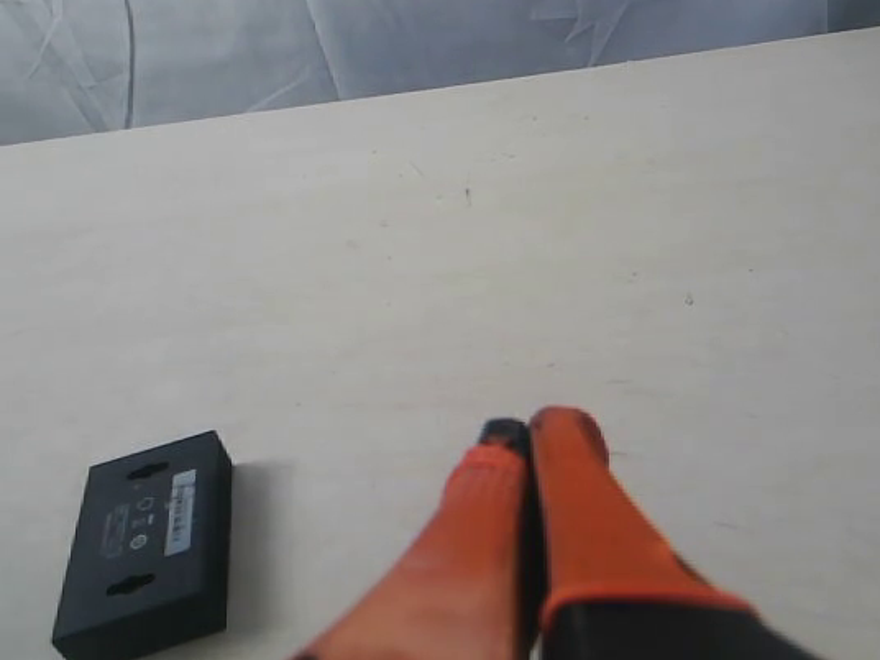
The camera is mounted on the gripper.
1. If you want to line up with the box near (145, 550), is it a left or a right move? Return JSON.
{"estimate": "left"}
2. Teleop check — nudging the hand 30 cm forward, would it still be short of the box near (145, 550)? Return JSON.
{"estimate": false}
3. wrist view, how much up or down to line the jaws with the box near (145, 550)? (Unit: centimeters) Return JSON. Count down as positive.
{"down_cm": 13.2}
